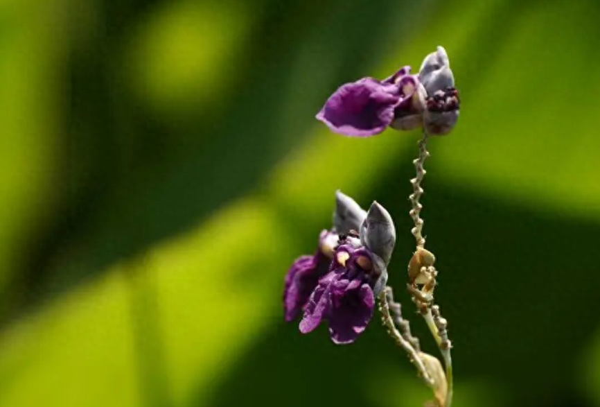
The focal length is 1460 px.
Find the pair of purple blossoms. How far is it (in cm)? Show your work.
Position in the image: (343, 271)
Edges: (311, 331), (376, 202)
Size in pixels = √((376 − 311)² + (331 − 202)²) = 144 px
Actual size ≈ 2.1 cm
Distance from the camera = focal length × actual size ÷ size in pixels = 1460 × 2.1 ÷ 144 = 21.3 cm
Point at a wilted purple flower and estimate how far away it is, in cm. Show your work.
Position in the image: (395, 102)
Edges: (316, 117), (455, 89)
Size in pixels = √((455 − 316)² + (117 − 89)²) = 142 px
Actual size ≈ 2.0 cm
Distance from the camera = focal length × actual size ÷ size in pixels = 1460 × 2.0 ÷ 142 = 20.6 cm
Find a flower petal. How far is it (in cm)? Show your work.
Position in the image: (360, 108)
Edges: (317, 118), (399, 96)
Size in pixels = √((399 − 317)² + (118 − 96)²) = 85 px
Actual size ≈ 1.2 cm
Distance from the camera = focal length × actual size ÷ size in pixels = 1460 × 1.2 ÷ 85 = 20.6 cm
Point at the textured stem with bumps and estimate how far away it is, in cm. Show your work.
Position in the image: (418, 191)
Edges: (417, 245), (424, 131)
Size in pixels = √((424 − 417)² + (245 − 131)²) = 114 px
Actual size ≈ 1.6 cm
Distance from the camera = focal length × actual size ÷ size in pixels = 1460 × 1.6 ÷ 114 = 20.5 cm
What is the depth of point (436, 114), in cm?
20.7
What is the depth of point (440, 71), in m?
0.209
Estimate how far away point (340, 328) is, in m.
0.207
